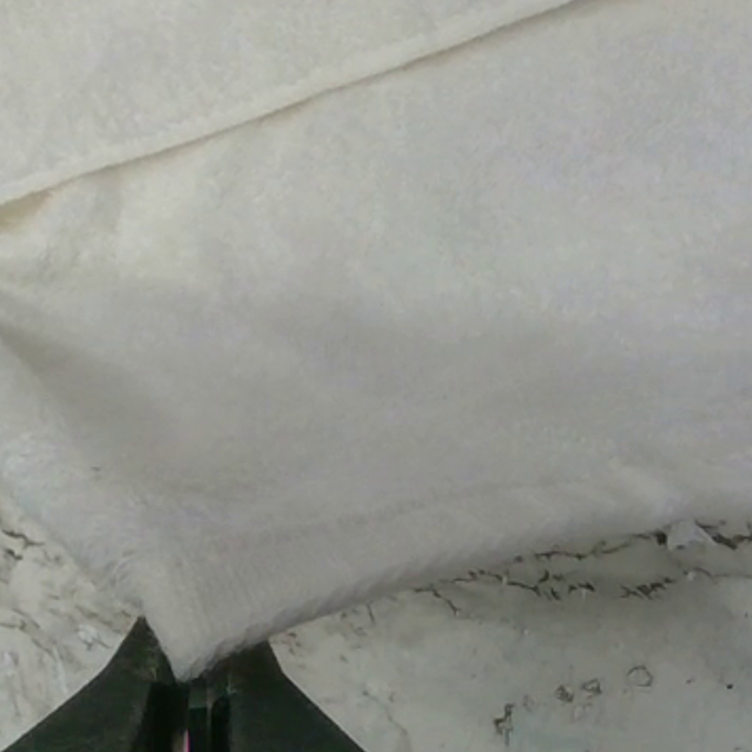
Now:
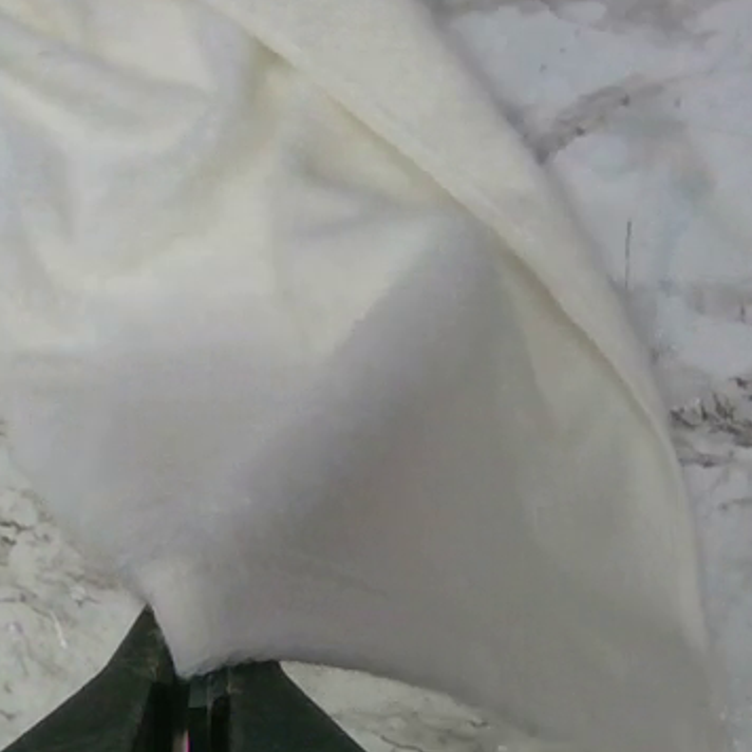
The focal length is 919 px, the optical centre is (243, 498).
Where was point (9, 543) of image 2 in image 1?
[14, 558]
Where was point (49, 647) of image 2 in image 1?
[46, 688]
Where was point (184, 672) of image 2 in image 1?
on the gripper
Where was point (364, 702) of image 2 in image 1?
out of view
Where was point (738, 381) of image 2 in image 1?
out of view
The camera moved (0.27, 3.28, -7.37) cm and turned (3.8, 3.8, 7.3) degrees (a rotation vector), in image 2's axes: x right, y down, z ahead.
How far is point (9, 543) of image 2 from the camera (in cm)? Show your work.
Same point in image 1: (14, 558)
Lens distortion: small
Corrected for the turn = (14, 558) rotated by (-3.8, -3.8, -7.3) degrees = (-40, 655)
Shift in y = 655 − 543 = 112 px
Pixels from centre = 655 − 498 = 157 px
Depth = (focal length × move down − pixels from centre × move ahead) / shift = (919 × 3.28 − 157 × (-7.37)) / 112 = (3014.32 − (-1157.09)) / 112 = 4171.41 / 112 = 37.2 cm
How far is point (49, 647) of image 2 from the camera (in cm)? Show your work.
Same point in image 1: (46, 688)
Lens distortion: small
Corrected for the turn = (46, 688) rotated by (-3.8, -3.8, -7.3) degrees = (8, 784)
Shift in y = 784 − 647 = 137 px
Pixels from centre = 784 − 498 = 286 px
Depth = (focal length × move down − pixels from centre × move ahead) / shift = (919 × 3.28 − 286 × (-7.37)) / 137 = (3014.32 − (-2107.82)) / 137 = 5122.14 / 137 = 37.4 cm
